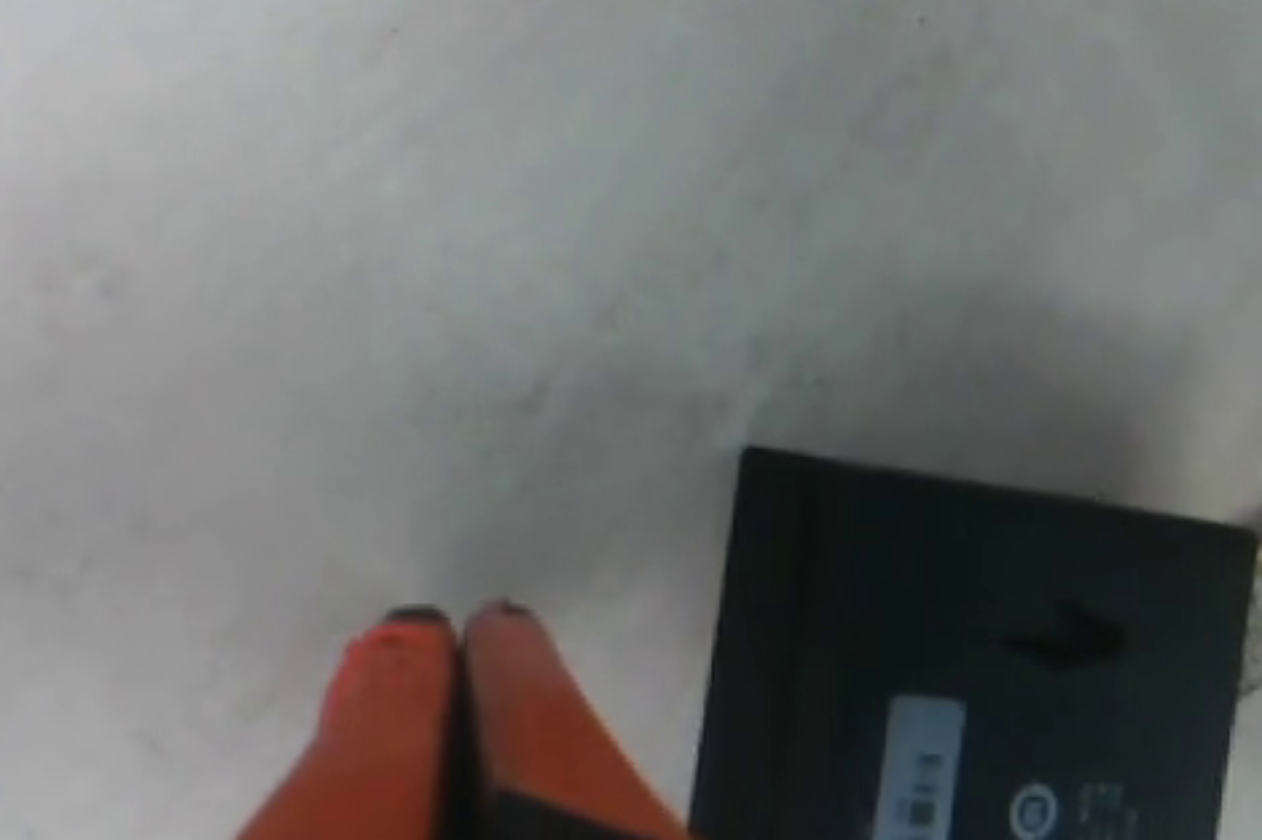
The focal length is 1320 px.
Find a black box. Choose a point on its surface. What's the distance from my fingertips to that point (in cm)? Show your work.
Where the fingertips would meet: pixel (465, 702), depth ≈ 12.0 cm
Black box: pixel (973, 691), depth ≈ 13.1 cm
Ahead = object depth − fingertip depth = 13.1 − 12.0 = 1.1 cm
Right of the fingertips ≈ 5.0 cm
Down from the fingertips ≈ 0.2 cm
Distance = √(ahead² + right² + down²) = √(1.1² + 5.0² + 0.2²) = 5.1 cm
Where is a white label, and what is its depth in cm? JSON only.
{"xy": [925, 725], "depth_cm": 12.9}
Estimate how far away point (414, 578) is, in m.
0.136
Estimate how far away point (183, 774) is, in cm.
12.9
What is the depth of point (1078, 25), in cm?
16.3
